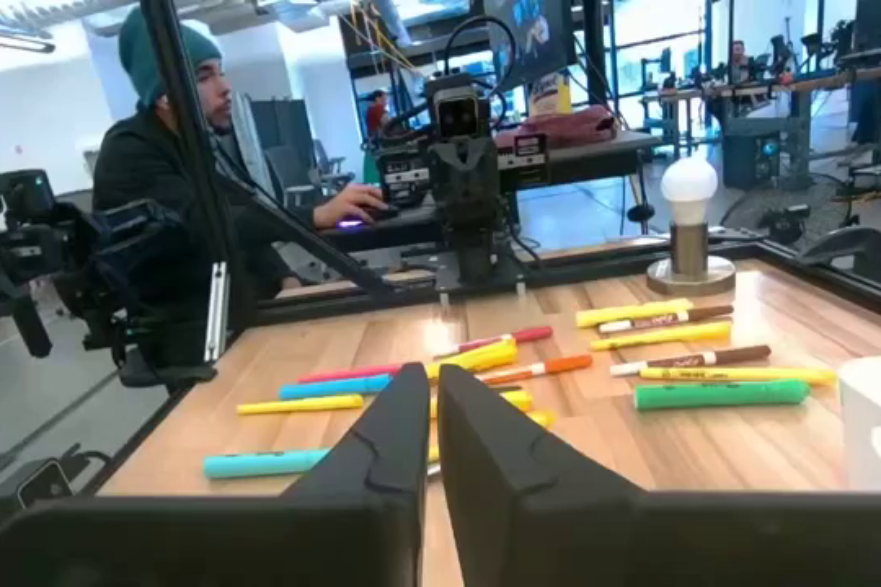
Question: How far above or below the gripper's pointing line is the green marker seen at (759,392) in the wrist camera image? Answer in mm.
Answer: 154 millimeters down

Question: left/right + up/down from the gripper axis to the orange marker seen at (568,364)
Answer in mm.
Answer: 166 millimeters right, 183 millimeters down

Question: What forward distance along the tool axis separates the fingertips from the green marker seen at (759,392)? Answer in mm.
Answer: 258 millimeters

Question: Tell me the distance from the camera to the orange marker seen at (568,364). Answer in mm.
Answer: 510 millimeters

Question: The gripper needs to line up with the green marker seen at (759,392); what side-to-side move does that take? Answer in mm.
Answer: 277 millimeters right

